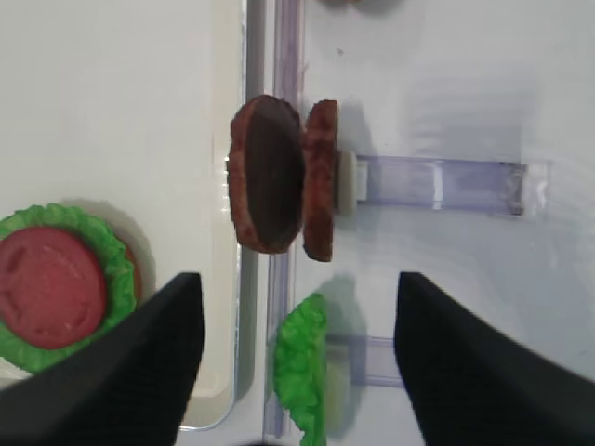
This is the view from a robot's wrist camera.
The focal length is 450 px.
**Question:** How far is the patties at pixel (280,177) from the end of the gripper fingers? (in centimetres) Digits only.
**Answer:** 14.4

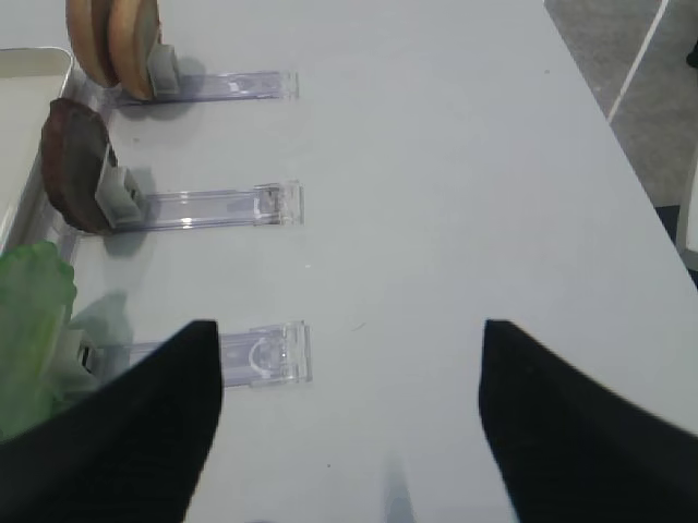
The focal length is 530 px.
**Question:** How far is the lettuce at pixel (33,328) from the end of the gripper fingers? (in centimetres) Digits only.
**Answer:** 23.4

